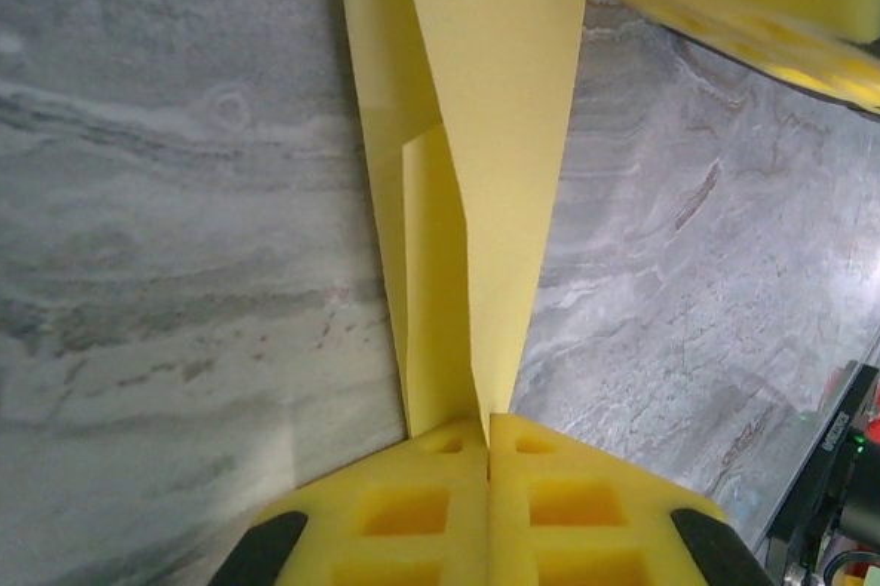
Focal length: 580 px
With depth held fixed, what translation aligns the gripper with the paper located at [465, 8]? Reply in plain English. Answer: The move is 0.3 cm to the left and 6.6 cm up.
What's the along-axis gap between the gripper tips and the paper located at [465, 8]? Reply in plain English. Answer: The paper located at [465, 8]: 0.6 cm.
